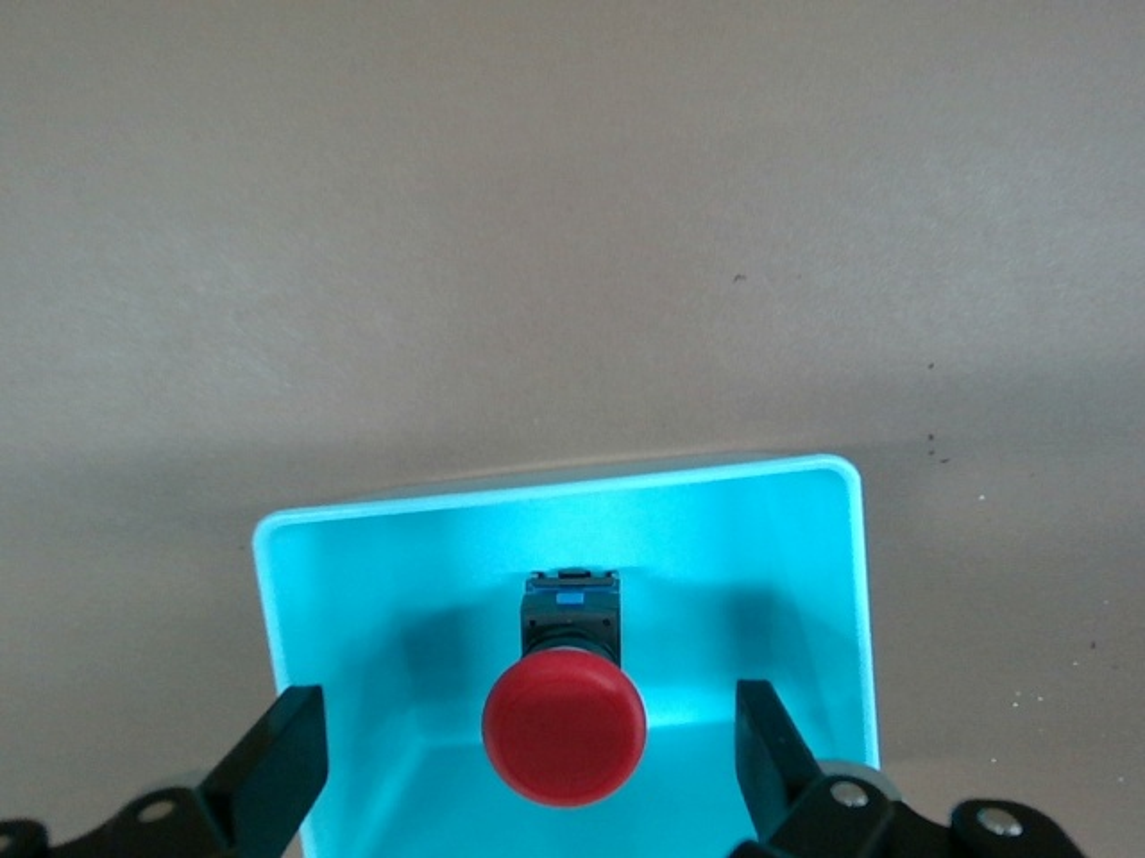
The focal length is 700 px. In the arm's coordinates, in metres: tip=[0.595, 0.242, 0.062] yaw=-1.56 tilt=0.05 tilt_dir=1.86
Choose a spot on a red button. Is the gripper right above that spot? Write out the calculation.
Red button: pixel (562, 724)
Where the gripper would land: (534, 698)
Error right in the image: about 0.007 m
Error up in the image: about -0.002 m
Image right, in the arm's axes = (cos(yaw), sin(yaw)) = (cos(-1.56), sin(-1.56)) = (0.011, -1.000)
Image up, in the arm's axes = (-sin(yaw), cos(yaw)) = (1.000, 0.011)
Move = error right * image right + error up * image up = 0.007 * (0.011, -1.000) + (-0.002) * (1.000, 0.011) = (-0.002, -0.007) m
Target = tip + move = (0.595, 0.242) + (-0.002, -0.007) = (0.593, 0.235) m
Length of the move = sqrt((-0.002)^2 + (-0.007)^2) = 0.007 m
Lined up (within 0.02 m)? 0.007 < 0.02, so yes
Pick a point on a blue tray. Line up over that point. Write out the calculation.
Blue tray: pixel (390, 597)
Where the gripper would land: (534, 698)
Error right in the image: about -0.054 m
Error up in the image: about 0.004 m
Image right, in the arm's axes = (cos(yaw), sin(yaw)) = (cos(-1.56), sin(-1.56)) = (0.011, -1.000)
Image up, in the arm's axes = (-sin(yaw), cos(yaw)) = (1.000, 0.011)
Move = error right * image right + error up * image up = -0.054 * (0.011, -1.000) + 0.004 * (1.000, 0.011) = (0.003, 0.054) m
Target = tip + move = (0.595, 0.242) + (0.003, 0.054) = (0.598, 0.296) m
Length of the move = sqrt(0.003^2 + 0.054^2) = 0.054 m
Lined up already (within 0.02 m)? 0.054 >= 0.02, so no
